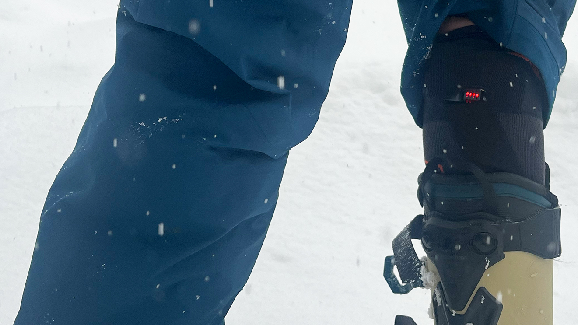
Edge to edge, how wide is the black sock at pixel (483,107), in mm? Approximately 127 millimeters.
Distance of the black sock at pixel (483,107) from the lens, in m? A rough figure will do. Approximately 0.69 meters.
